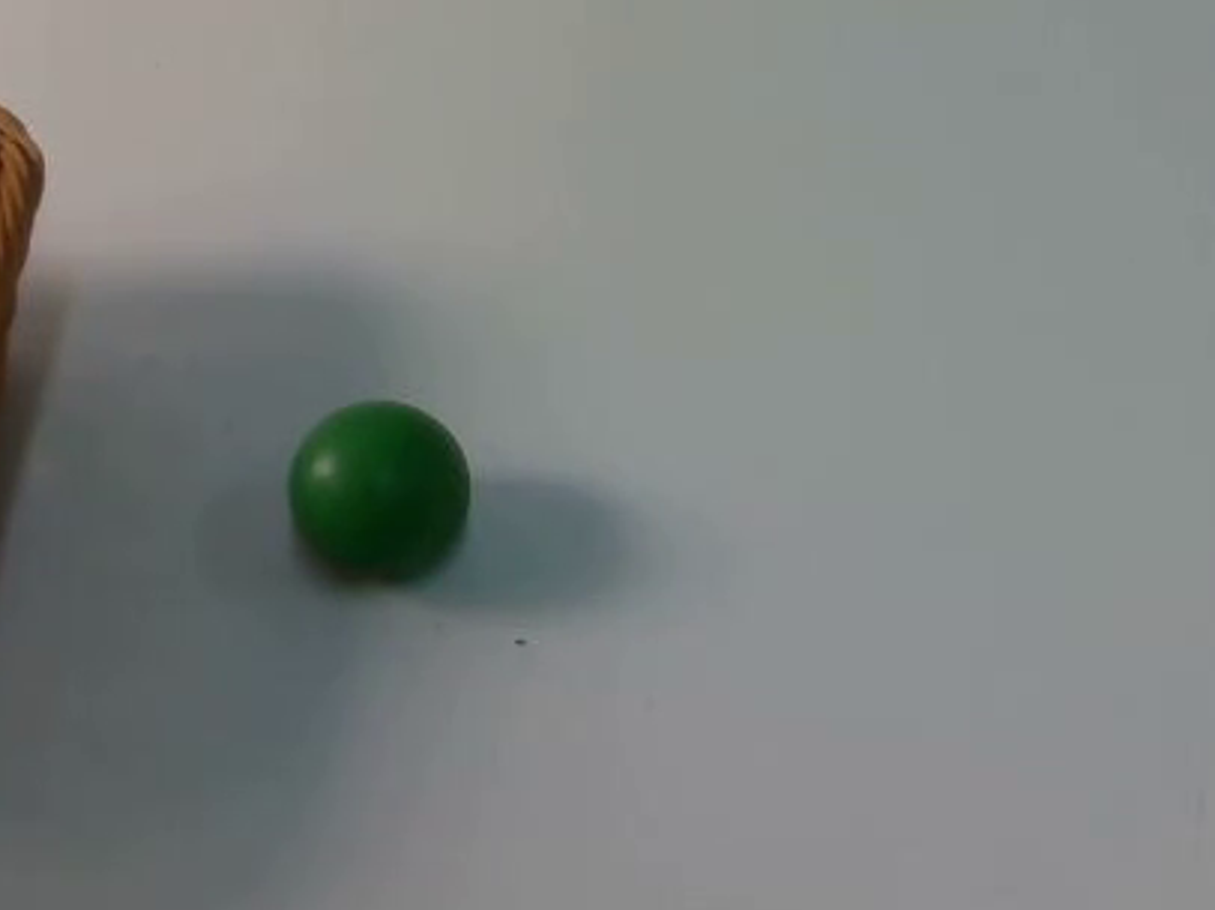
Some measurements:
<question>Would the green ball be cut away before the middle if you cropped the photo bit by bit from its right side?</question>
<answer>no</answer>
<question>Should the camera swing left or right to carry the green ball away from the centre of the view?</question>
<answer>right</answer>
